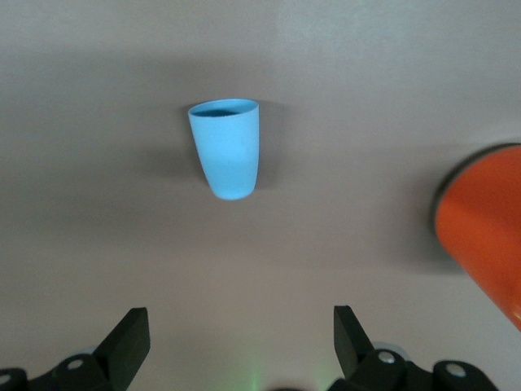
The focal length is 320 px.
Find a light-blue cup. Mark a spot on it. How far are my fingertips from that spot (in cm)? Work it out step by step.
Where the fingertips would meet: at (241, 311), depth ≈ 16.4 cm
Light-blue cup: at (225, 124), depth ≈ 31.8 cm
Ahead = object depth − fingertip depth = 31.8 − 16.4 = 15.4 cm
Right of the fingertips ≈ -2.7 cm
Down from the fingertips ≈ -13.3 cm
Total distance = √(ahead² + right² + down²) = √(15.4² + (-2.7)² + (-13.3)²) = 20.5 cm
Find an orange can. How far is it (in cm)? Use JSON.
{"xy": [476, 209], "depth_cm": 35.9}
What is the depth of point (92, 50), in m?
0.352
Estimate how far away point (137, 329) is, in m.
0.137
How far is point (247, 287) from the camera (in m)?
0.511
